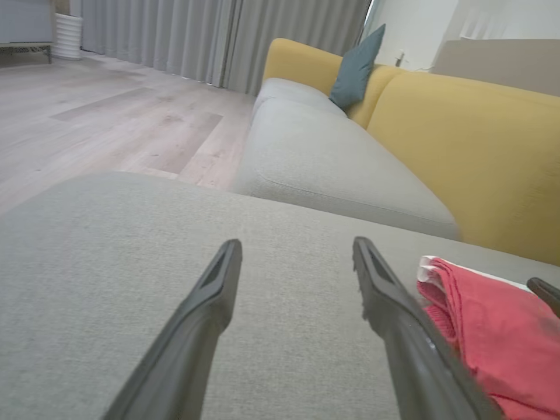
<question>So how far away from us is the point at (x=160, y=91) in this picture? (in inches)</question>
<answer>98.9 in.</answer>
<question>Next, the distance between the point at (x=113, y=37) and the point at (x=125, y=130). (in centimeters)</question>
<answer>251.6 cm.</answer>
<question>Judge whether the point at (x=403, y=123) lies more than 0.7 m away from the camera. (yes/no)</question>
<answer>Yes.</answer>
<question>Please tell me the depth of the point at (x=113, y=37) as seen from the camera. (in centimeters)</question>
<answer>327.2 cm.</answer>
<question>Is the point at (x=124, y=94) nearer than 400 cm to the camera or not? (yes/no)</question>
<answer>Yes.</answer>
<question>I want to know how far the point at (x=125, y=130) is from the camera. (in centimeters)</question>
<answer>154.6 cm.</answer>
